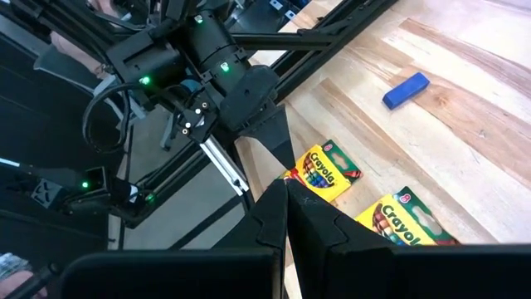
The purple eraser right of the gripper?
yes

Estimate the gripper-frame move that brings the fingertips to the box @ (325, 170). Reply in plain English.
Go 2.5in right, 3.2in down and 7.9in forward.

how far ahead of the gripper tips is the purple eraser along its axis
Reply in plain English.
Approximately 8.6in.

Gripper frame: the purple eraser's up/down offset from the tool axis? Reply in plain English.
Roughly 0.7in up.

